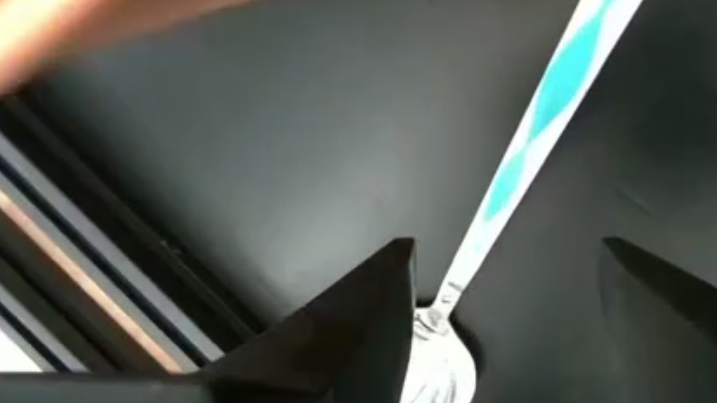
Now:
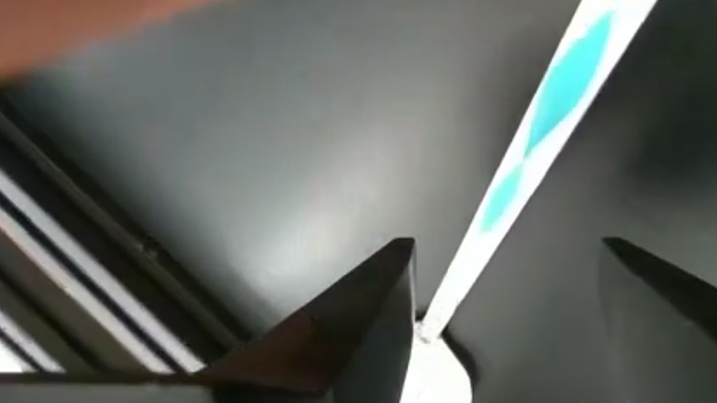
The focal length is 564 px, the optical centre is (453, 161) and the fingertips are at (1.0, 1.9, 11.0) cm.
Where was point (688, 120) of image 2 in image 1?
[675, 119]
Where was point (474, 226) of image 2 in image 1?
[478, 217]
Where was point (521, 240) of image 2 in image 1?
[523, 229]
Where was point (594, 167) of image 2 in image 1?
[591, 162]
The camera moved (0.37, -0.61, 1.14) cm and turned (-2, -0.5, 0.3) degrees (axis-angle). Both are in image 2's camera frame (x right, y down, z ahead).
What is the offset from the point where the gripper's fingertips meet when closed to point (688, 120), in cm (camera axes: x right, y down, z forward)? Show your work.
Same point in image 1: (675, 119)
Lens distortion: small
Without the rotation = (675, 119) rotated by (2, 0.5, -0.3) degrees = (681, 98)
Parallax in y = 98 − 120 = -22 px
Pixels from centre = 98 − 161 = -63 px
Depth = (focal length × move down − pixels from centre × move ahead) / parallax = (564 × (-0.61) − (-63) × 1.14) / (-22) = (-344.04 − (-71.82)) / (-22) = -272.22 / (-22) = 12.4 cm
Right of the camera = (x − centre x) × depth / focal length = (688 − 453) × 12.4 / 564 = 5.2 cm
Down from the camera = (y − centre y) × depth / focal length = (120 − 161) × 12.4 / 564 = -0.9 cm
Offset = (right, down, depth) − fingertips = (5.2, -0.9, 12.4) − (1.0, 1.9, 11.0) = (4.2, -2.8, 1.4) cm
Between the fingers? no
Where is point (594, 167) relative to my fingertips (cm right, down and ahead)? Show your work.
Same point in image 1: (591, 162)
Lens distortion: small
Without the rotation = (591, 162) rotated by (2, 0.5, -0.3) degrees = (596, 142)
Parallax in y = 142 − 167 = -25 px
Pixels from centre = 142 − 161 = -19 px
Depth = (focal length × move down − pixels from centre × move ahead) / parallax = (564 × (-0.61) − (-19) × 1.14) / (-25) = (-344.04 − (-21.66)) / (-25) = -322.38 / (-25) = 12.9 cm
Right of the camera = (x − centre x) × depth / focal length = (594 − 453) × 12.9 / 564 = 3.2 cm
Down from the camera = (y − centre y) × depth / focal length = (167 − 161) × 12.9 / 564 = 0.1 cm
Offset = (right, down, depth) − fingertips = (3.2, 0.1, 12.9) − (1.0, 1.9, 11.0) = (2.2, -1.8, 1.9) cm
Between the fingers? no
